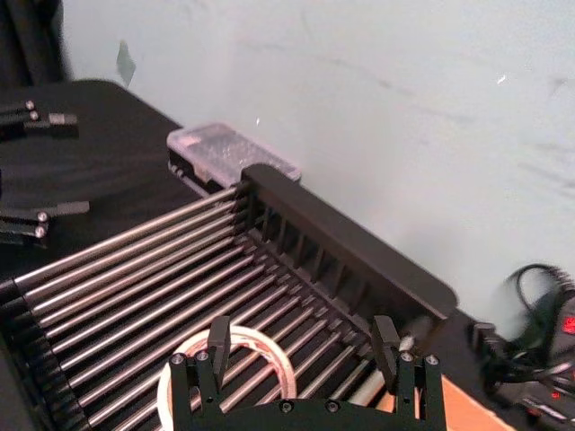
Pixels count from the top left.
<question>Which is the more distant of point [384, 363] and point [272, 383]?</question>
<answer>Point [272, 383].</answer>
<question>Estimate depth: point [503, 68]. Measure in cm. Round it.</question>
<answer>24cm.</answer>
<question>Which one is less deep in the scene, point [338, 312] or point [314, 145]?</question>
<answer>Point [338, 312].</answer>
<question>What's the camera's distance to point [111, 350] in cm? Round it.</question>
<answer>27cm.</answer>
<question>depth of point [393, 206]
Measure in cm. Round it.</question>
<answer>36cm.</answer>
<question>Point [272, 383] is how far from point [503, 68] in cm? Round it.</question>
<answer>28cm.</answer>
